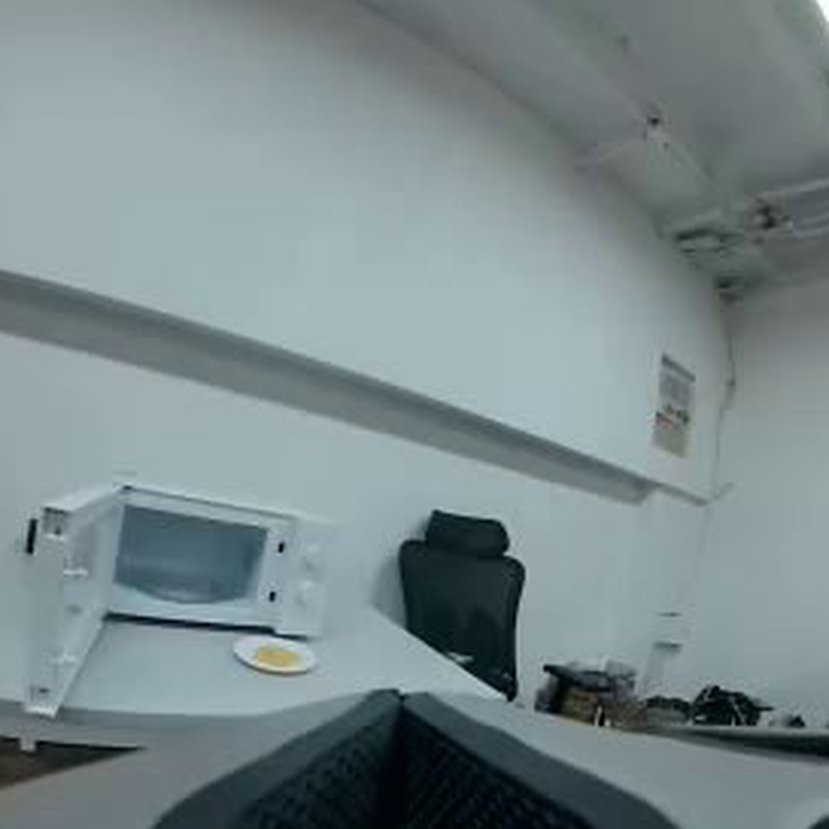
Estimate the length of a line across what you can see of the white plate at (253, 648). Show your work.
Actual span ≈ 14.3 cm
Opposite edges: (234, 650), (312, 660)
Apparent span = sqrt((312 - 234)^2 + (660 - 650)^2) = 79 px
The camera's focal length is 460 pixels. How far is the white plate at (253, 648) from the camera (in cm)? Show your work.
Distance = focal length * actual span / apparent span = 460 * 14.3 / 79 = 83.3 cm
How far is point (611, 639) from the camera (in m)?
2.549
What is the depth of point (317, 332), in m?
1.449
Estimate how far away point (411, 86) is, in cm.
155.9
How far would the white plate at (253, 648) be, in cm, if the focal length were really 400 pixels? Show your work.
Distance = focal length * actual span / apparent span = 400 * 14.3 / 79 = 72.4 cm
